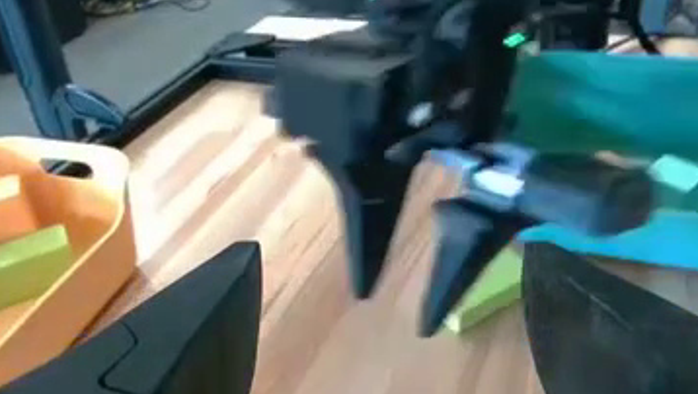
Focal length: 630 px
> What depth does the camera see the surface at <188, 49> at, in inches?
117.5in
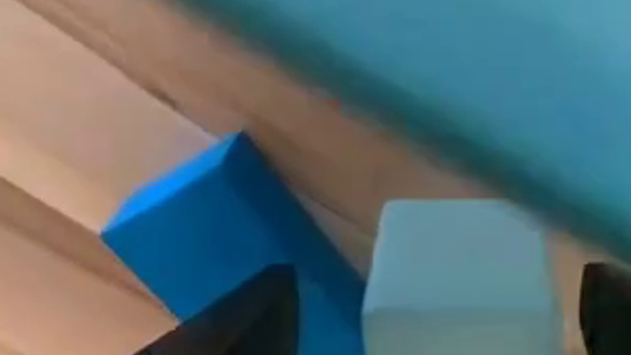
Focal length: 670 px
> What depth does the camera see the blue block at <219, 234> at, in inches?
4.7in
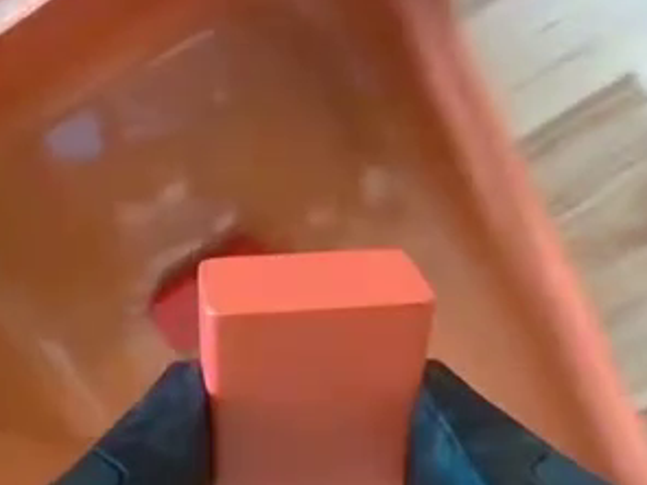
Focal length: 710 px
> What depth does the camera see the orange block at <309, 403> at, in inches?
3.5in
